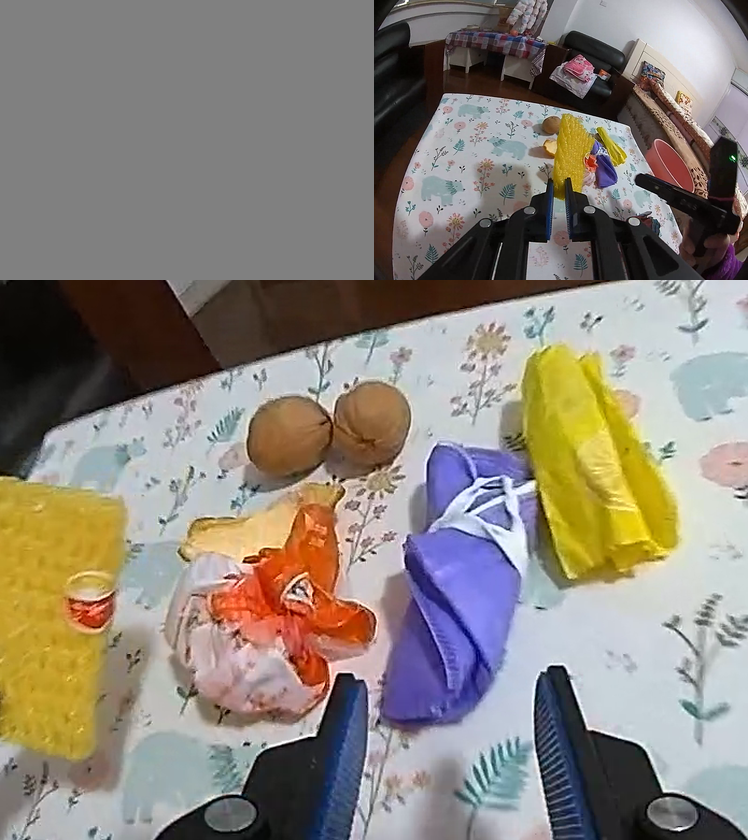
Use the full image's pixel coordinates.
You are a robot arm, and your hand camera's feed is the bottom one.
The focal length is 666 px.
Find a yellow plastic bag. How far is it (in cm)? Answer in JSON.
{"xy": [595, 491], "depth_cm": 19.9}
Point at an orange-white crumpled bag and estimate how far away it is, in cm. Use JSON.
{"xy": [272, 627], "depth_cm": 19.2}
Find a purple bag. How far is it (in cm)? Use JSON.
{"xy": [467, 583], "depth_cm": 18.9}
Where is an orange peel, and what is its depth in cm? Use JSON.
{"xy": [251, 530], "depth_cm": 25.7}
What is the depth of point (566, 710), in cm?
10.4
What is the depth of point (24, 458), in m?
0.923
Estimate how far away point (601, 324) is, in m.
0.279
